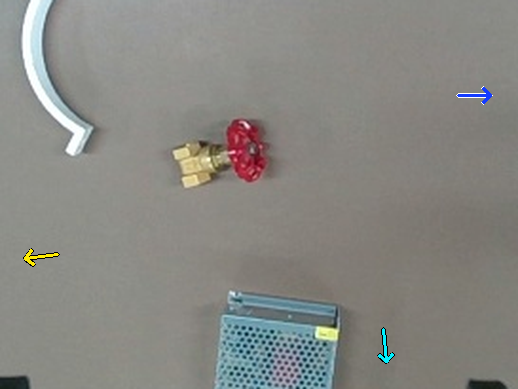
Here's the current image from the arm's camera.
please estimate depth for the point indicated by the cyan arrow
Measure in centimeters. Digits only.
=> 66.3
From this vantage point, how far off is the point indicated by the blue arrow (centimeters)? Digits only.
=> 59.9
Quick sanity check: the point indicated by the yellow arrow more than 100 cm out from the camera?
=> no
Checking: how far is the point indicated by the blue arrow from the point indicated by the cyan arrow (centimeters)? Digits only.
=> 25.2
